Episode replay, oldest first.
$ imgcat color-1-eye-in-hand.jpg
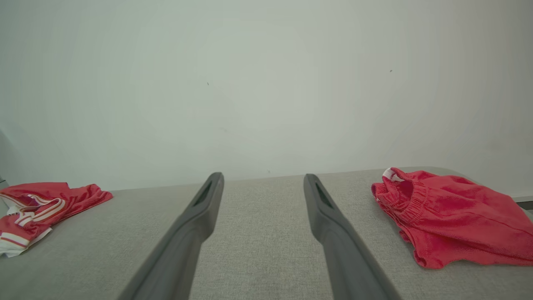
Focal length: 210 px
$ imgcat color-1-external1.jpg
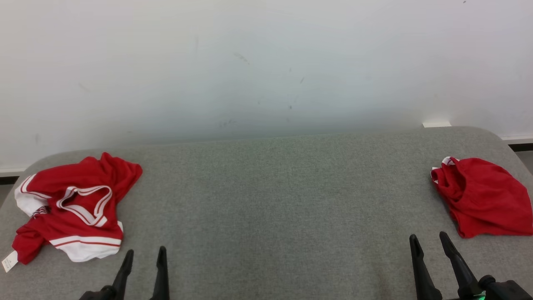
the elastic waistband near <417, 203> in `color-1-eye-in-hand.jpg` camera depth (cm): 24
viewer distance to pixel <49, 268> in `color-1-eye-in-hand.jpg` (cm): 30
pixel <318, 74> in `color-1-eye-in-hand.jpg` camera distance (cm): 62
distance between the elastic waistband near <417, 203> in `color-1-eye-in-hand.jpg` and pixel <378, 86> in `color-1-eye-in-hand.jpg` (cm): 49
